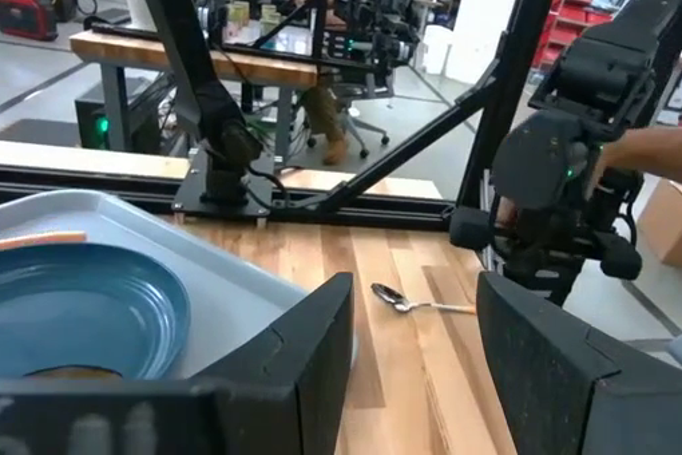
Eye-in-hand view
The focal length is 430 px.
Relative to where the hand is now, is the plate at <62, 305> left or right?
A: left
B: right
A: left

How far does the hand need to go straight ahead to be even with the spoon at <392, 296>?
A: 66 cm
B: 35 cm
B: 35 cm

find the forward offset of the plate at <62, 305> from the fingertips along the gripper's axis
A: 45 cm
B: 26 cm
B: 26 cm

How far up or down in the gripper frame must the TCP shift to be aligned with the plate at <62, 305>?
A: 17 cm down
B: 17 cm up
A: 17 cm down

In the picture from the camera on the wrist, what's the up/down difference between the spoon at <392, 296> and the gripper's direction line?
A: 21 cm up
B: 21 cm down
B: 21 cm down

